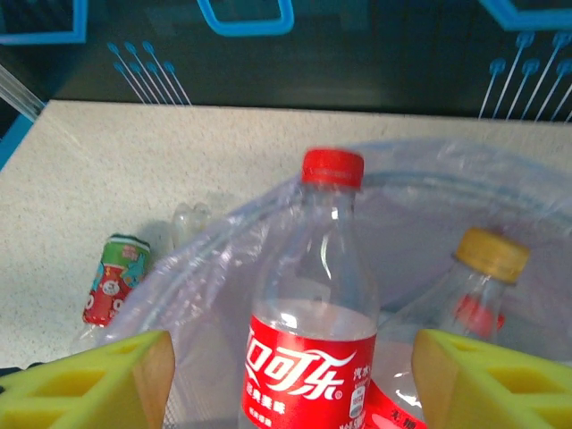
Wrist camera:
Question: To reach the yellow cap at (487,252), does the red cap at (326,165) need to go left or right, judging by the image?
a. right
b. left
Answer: a.

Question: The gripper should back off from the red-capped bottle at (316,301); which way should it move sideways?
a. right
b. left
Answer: b.

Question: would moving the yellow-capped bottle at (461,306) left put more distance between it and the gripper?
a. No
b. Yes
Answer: a.

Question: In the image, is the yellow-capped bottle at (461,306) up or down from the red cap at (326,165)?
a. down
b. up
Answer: a.

